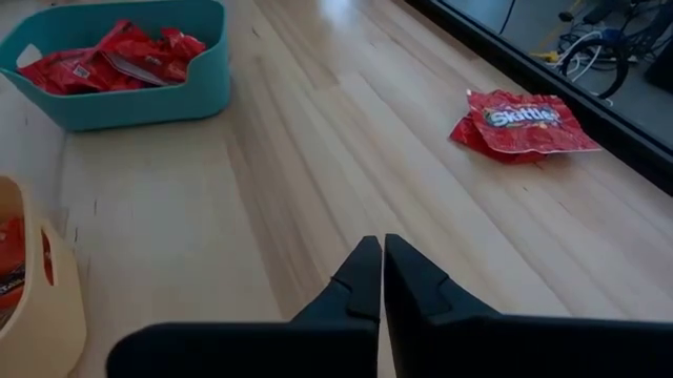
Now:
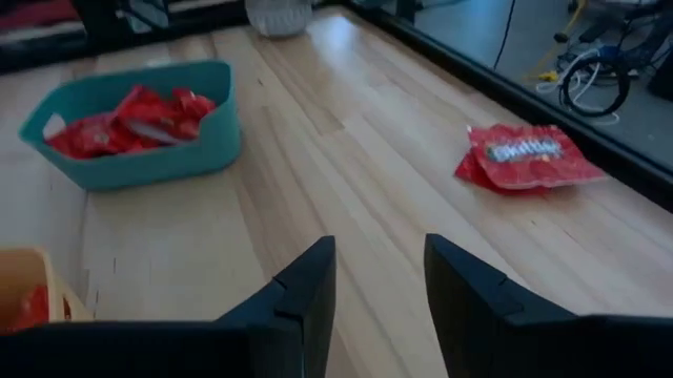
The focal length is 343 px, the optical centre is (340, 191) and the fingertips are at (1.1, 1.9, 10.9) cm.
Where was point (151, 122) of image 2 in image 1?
[136, 60]
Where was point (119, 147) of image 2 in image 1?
[100, 84]
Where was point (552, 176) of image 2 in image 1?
[548, 145]
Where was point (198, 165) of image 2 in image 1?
[185, 110]
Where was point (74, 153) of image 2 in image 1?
[50, 88]
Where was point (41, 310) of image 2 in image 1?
[17, 241]
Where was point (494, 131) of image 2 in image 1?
[494, 97]
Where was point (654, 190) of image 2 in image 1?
[644, 165]
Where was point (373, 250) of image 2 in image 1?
[365, 209]
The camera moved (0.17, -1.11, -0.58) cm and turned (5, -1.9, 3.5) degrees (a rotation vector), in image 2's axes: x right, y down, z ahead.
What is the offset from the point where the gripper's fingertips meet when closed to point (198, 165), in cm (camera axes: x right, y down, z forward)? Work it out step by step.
In image 1: (185, 110)
Lens distortion: small
With the camera's turn undone = (185, 110) rotated by (-5, 1.9, -3.5) degrees = (197, 151)
Disparity in y = 151 − 165 = -14 px
Pixels from centre = 151 − 191 = -40 px
Depth = (focal length × move down − pixels from centre × move ahead) ÷ disparity = (343 × (-1.11) − (-40) × (-0.58)) ÷ (-14) = (-380.73 − 23.2) ÷ (-14) = -403.93 ÷ (-14) = 28.9 cm
Right of the camera = (x − centre x) × depth ÷ focal length = (198 − 340) × 28.9 ÷ 343 = -12.0 cm
Down from the camera = (y − centre y) × depth ÷ focal length = (165 − 191) × 28.9 ÷ 343 = -2.2 cm
Offset = (right, down, depth) − fingertips = (-12.0, -2.2, 28.9) − (1.1, 1.9, 10.9) = (-13.1, -4.1, 18.0) cm
Between the fingers? no
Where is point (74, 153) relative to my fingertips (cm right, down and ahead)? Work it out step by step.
In image 1: (50, 88)
Lens distortion: small, but there's too little parallax to triangulate reliably
Depth by eye ≈ 26.0 cm
Right of the camera ≈ -20.5 cm
Down from the camera ≈ -2.9 cm
Offset = (right, down, depth) − fingertips = (-20.5, -2.9, 26.0) − (1.1, 1.9, 10.9) = (-21.6, -4.8, 15.1) cm
Between the fingers? no
